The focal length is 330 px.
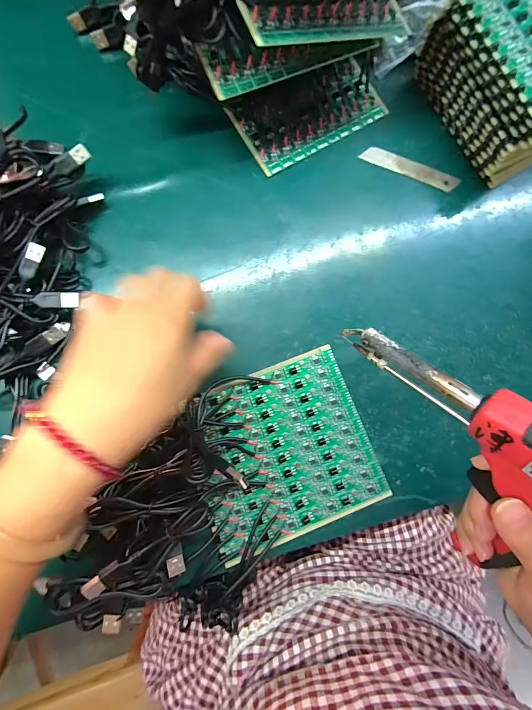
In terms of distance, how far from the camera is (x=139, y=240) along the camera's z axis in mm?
318

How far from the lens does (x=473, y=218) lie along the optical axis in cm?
33.1

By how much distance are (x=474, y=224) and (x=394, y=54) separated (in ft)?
0.61

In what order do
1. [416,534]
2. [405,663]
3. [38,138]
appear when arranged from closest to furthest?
[405,663] < [38,138] < [416,534]

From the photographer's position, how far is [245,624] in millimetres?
325

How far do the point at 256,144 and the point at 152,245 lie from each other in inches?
5.58

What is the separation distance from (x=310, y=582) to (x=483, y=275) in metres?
0.35

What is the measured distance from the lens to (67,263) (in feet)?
1.00

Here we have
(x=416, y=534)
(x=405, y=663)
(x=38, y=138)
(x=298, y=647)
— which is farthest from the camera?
(x=416, y=534)

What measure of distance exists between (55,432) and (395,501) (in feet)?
0.88

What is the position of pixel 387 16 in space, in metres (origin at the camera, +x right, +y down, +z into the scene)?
(0.098, -0.275, 0.271)

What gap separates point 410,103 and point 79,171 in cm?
33.3

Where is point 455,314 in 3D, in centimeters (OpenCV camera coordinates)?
(18.3, -3.9, 32.2)

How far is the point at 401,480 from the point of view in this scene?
0.30 metres

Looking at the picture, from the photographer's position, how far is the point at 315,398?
0.30 m

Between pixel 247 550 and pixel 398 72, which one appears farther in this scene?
pixel 398 72

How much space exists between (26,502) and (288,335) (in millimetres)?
220

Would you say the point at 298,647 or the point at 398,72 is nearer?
the point at 298,647

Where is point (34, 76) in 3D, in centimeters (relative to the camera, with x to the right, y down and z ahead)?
(-23.0, -27.7, 33.2)

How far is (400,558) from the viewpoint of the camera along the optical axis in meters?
0.37

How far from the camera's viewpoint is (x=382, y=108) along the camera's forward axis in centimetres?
33.8

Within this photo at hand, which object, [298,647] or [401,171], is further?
[401,171]

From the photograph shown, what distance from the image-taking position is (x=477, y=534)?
0.23 m
